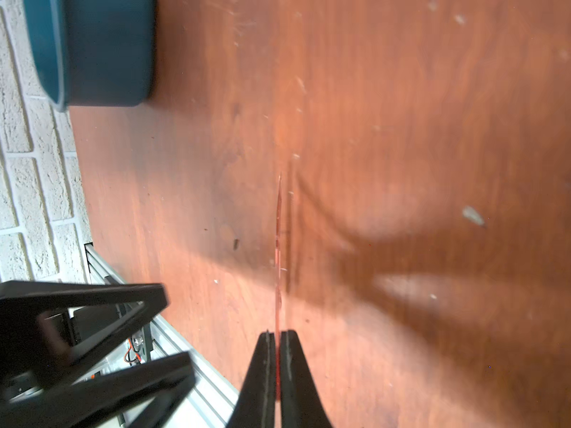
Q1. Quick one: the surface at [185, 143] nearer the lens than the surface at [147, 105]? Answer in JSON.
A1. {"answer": true}

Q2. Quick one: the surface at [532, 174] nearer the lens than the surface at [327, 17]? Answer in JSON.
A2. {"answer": true}

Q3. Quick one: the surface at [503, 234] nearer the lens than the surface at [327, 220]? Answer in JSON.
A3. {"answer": true}

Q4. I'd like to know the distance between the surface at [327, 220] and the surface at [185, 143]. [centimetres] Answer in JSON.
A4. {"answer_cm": 13.6}

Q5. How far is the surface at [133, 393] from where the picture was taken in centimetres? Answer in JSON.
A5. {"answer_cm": 11.1}

